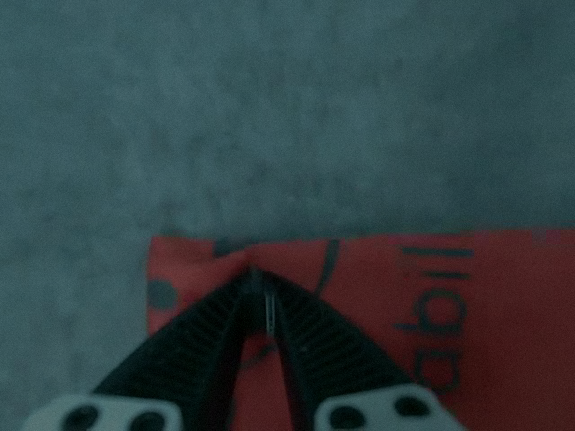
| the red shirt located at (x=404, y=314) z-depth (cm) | 11.6 |
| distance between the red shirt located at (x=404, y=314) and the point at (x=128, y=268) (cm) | 8.2 |
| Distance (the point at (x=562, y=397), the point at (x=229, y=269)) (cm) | 10.3 |
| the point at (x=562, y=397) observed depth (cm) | 11.7 |
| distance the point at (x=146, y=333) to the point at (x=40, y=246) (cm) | 4.1 |
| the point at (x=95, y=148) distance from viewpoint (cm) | 11.9 |
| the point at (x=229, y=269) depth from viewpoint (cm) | 11.6 |
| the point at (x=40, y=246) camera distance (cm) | 12.1 |
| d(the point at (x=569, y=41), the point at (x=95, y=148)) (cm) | 14.1 |
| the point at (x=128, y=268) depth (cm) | 12.2 |
